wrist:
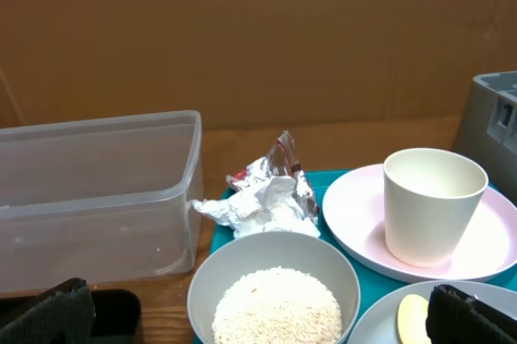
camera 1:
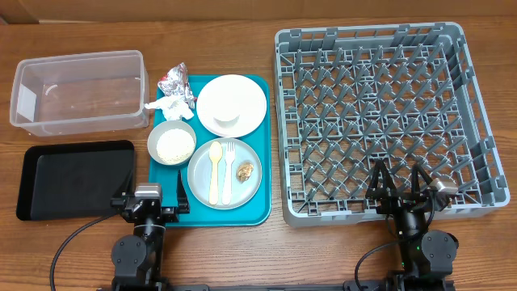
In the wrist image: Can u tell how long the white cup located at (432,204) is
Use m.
Along its longest axis, the white cup located at (432,204) measures 0.103 metres.
